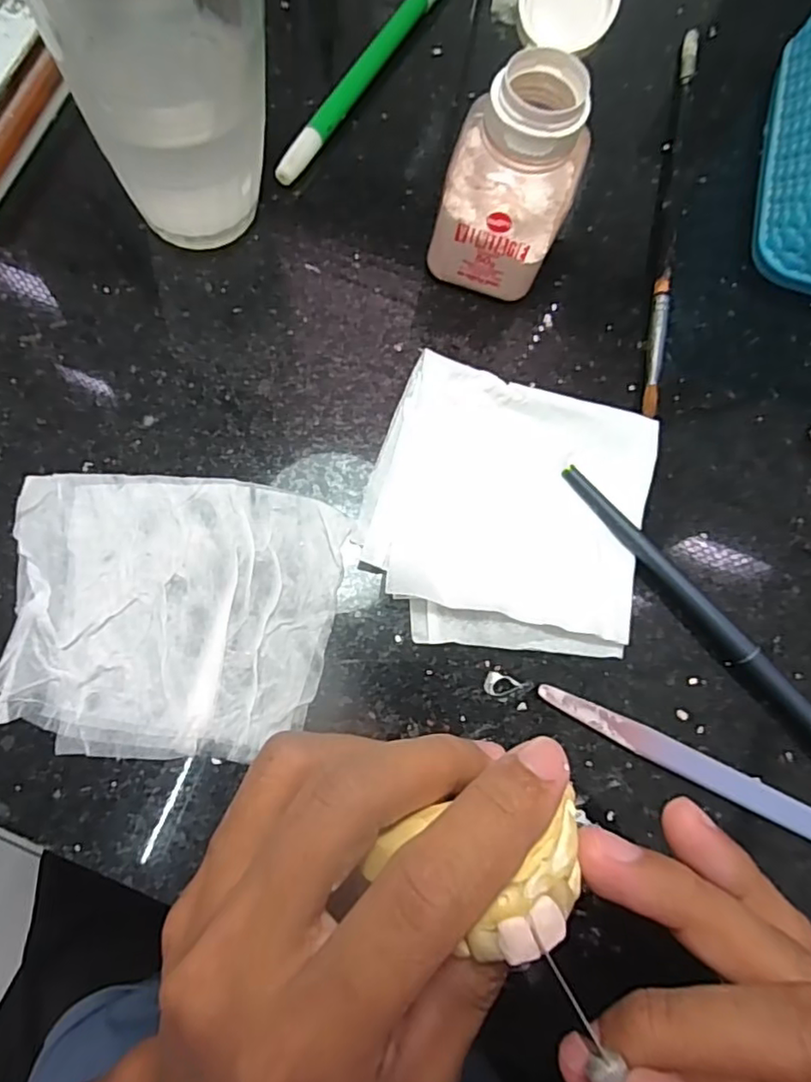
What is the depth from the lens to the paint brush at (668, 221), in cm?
24.1
